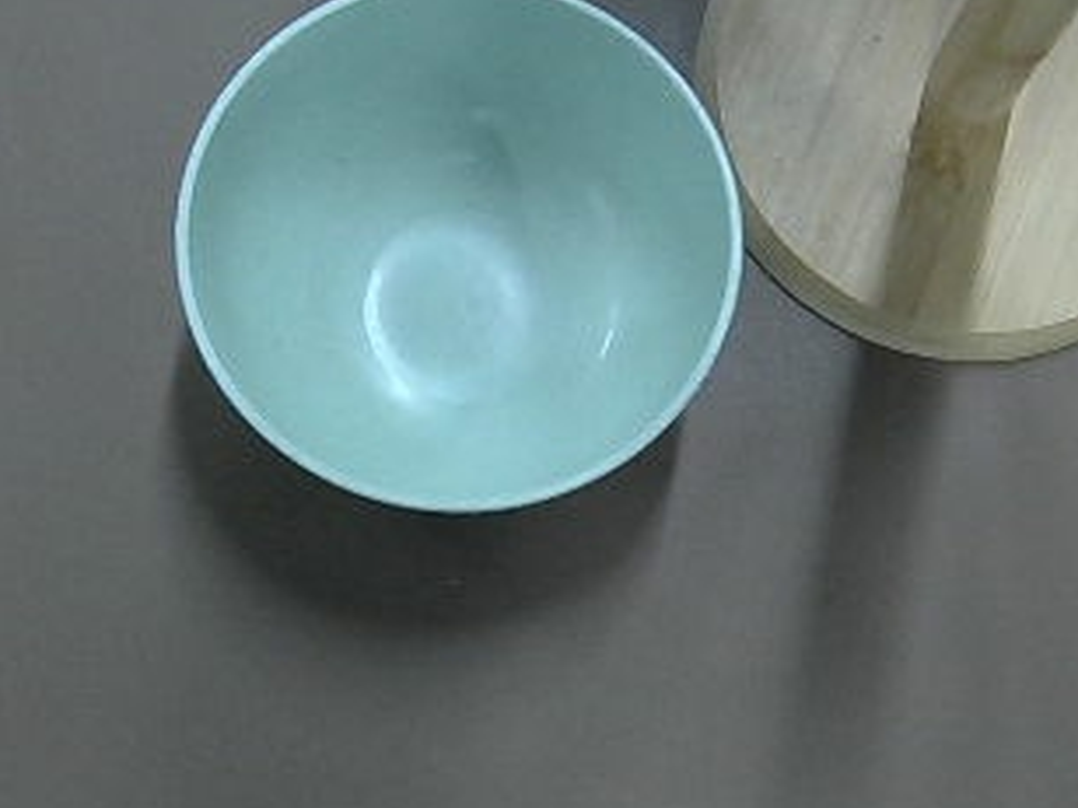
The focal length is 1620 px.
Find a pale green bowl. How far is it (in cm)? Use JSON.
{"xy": [460, 232], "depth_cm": 43.2}
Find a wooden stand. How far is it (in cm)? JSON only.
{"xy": [964, 61], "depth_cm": 41.2}
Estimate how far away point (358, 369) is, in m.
0.42
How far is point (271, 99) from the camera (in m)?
0.40
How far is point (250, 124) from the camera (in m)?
0.39
